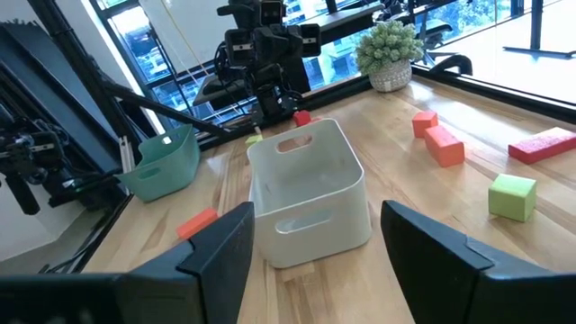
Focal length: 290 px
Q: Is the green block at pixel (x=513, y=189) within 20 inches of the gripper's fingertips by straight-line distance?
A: yes
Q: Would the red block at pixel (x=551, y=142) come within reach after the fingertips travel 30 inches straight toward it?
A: yes
